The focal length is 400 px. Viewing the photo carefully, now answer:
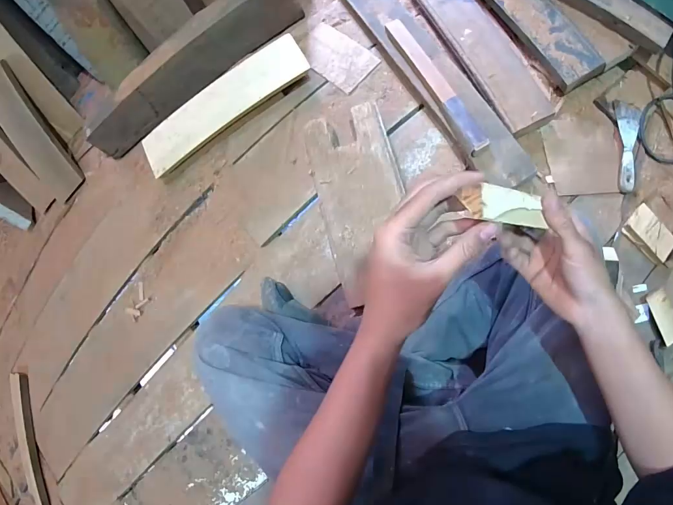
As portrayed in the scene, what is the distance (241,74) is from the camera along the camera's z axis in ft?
2.593

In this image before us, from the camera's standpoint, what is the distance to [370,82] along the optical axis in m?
0.783

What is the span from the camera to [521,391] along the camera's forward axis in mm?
409

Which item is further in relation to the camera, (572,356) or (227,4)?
(227,4)

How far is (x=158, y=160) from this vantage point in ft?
2.648

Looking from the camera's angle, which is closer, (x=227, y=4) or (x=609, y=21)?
(x=609, y=21)

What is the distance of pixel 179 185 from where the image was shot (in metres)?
0.856

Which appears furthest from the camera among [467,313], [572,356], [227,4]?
[227,4]

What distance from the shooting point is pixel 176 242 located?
0.844 meters

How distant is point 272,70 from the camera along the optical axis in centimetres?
77.2

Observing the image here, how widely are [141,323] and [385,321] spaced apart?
2.462ft

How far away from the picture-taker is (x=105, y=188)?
93.3cm

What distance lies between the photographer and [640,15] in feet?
1.631

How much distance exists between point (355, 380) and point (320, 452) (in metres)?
0.074

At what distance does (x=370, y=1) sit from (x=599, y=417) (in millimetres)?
892

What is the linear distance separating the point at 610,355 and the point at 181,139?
2.759ft

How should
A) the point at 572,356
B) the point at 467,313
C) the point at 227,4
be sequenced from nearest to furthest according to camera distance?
the point at 572,356 → the point at 467,313 → the point at 227,4

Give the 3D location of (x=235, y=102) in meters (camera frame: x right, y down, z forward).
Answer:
(-0.226, -0.306, 0.783)

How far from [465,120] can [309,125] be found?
286 millimetres

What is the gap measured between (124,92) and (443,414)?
0.897 metres

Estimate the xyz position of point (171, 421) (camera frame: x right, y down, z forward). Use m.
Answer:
(-0.389, 0.368, 0.784)

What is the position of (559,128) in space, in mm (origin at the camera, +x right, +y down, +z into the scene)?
(424, -244, 661)
